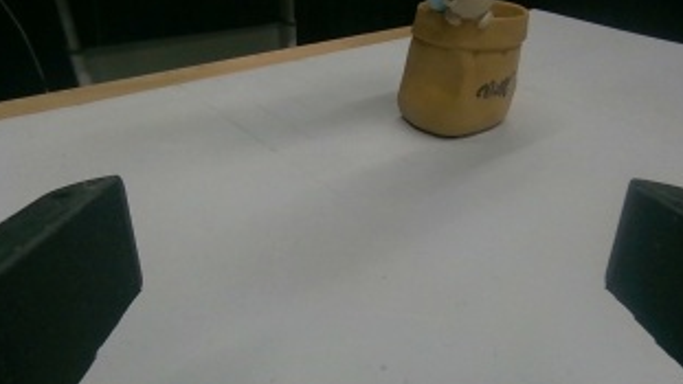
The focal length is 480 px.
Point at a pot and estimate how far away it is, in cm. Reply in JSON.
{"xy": [462, 66], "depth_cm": 30.3}
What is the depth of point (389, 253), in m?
0.227
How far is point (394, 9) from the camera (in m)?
2.509
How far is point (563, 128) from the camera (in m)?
0.353
